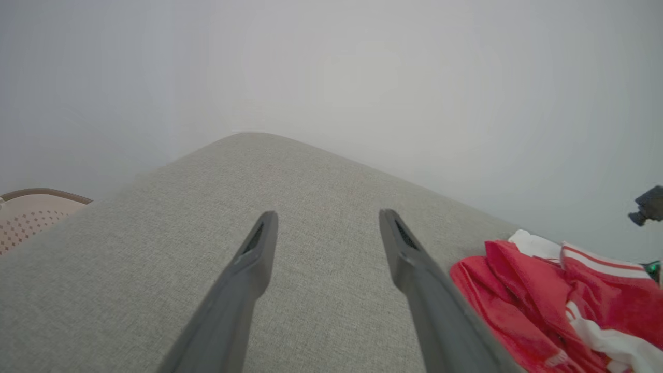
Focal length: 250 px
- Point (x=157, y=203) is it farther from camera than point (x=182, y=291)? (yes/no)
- yes
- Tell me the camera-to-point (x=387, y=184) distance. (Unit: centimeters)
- 39.9 cm
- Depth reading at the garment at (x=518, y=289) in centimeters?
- 23.5 cm
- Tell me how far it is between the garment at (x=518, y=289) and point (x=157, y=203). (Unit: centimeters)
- 37.5 cm
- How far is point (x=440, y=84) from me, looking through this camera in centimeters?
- 51.1 cm
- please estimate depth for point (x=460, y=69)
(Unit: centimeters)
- 49.0 cm
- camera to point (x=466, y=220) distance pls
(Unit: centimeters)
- 35.3 cm
